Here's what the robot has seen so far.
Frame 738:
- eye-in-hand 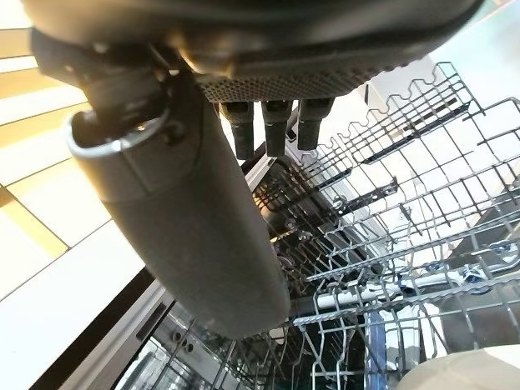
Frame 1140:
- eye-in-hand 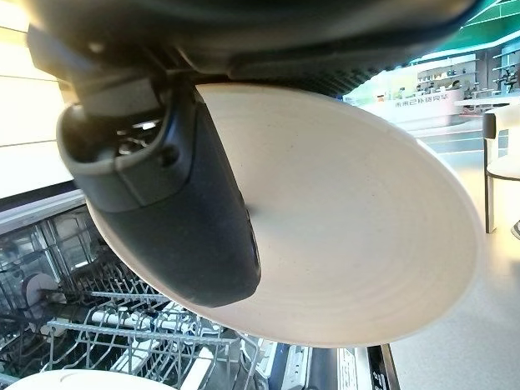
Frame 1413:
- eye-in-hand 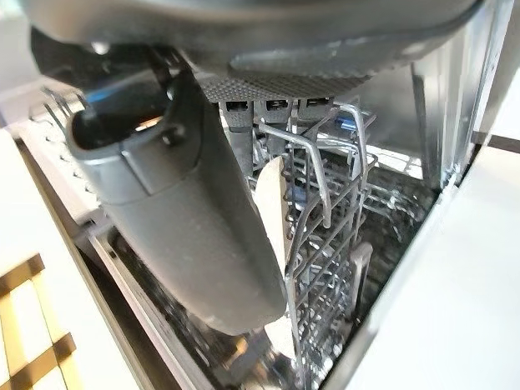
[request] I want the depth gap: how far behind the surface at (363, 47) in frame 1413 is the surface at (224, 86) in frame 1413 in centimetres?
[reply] Close to 2.4 cm.
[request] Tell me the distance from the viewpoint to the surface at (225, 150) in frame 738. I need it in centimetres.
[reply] It's 6.4 cm away.
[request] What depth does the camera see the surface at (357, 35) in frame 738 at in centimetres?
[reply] The depth is 5.0 cm.
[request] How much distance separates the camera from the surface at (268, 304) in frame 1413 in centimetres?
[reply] Depth: 9.9 cm.
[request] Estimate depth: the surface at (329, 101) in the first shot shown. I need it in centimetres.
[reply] About 11.5 cm from the camera.
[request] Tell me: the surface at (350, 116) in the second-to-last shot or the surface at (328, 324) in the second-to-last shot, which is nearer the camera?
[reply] The surface at (350, 116) in the second-to-last shot is the nearer one.
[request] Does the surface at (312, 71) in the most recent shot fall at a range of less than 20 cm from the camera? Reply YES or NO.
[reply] YES
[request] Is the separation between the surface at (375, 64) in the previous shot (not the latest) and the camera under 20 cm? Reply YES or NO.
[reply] YES
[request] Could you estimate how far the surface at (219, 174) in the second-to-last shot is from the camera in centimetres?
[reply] I'd estimate 7.1 cm.
